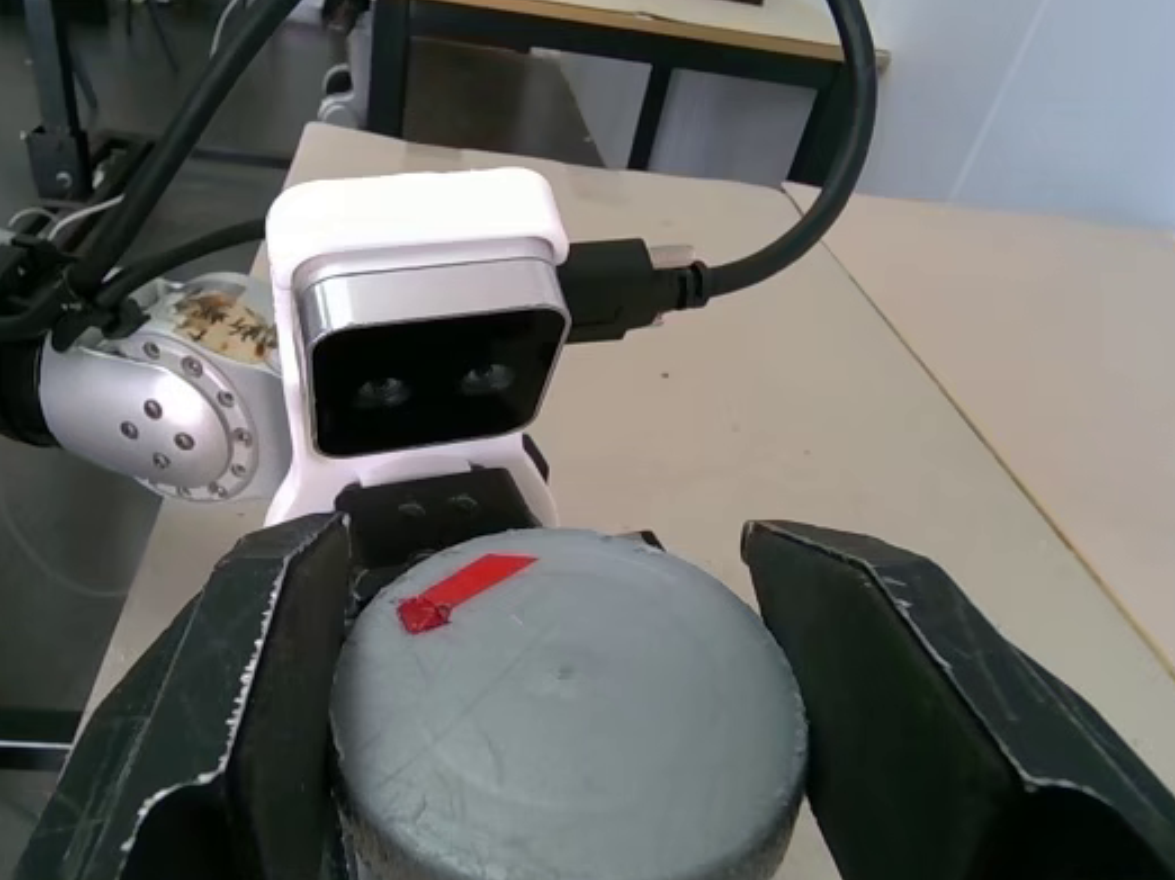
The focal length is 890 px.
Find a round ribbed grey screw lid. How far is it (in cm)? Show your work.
Position in the image: (575, 755)
Edge pixels: (340, 759), (805, 726)
Apparent size = √((805 - 340)² + (759 - 726)²) = 466 px
True size ≈ 4.3 cm
Distance = focal length × true size / apparent size = 890 × 4.3 / 466 = 8.2 cm
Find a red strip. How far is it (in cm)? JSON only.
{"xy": [426, 613], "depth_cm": 9.2}
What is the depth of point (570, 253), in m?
0.16
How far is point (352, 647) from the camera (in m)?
0.09
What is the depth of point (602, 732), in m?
0.08
